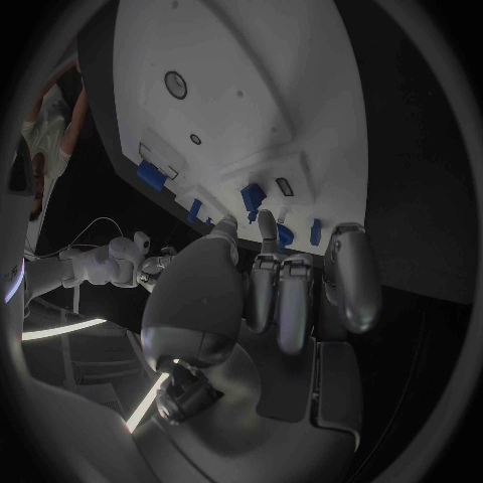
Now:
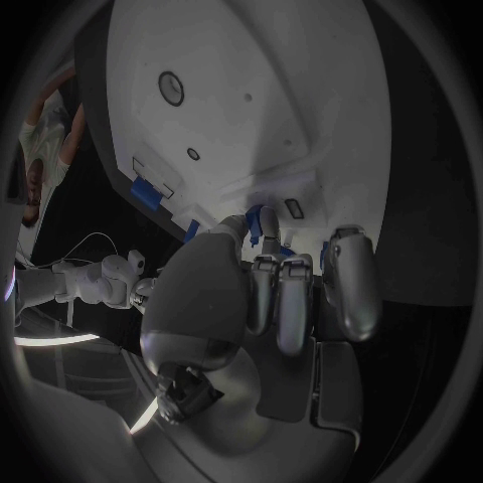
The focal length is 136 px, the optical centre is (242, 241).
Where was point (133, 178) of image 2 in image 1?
[138, 162]
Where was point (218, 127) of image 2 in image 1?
[217, 117]
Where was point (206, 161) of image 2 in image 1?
[207, 145]
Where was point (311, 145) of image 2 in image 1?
[296, 131]
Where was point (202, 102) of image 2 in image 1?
[203, 96]
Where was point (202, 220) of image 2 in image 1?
[204, 199]
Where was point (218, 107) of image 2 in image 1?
[216, 101]
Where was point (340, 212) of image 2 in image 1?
[327, 191]
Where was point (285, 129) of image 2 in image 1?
[271, 119]
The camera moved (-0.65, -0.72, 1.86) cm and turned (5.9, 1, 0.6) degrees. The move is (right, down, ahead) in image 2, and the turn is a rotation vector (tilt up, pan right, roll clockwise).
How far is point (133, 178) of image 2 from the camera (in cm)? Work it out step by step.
In image 1: (138, 162)
Lens distortion: too large to triangulate
Estimated depth ≈ 22.9 cm
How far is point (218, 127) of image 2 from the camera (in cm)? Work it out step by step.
In image 1: (217, 117)
Lens distortion: too large to triangulate
Estimated depth ≈ 7.8 cm
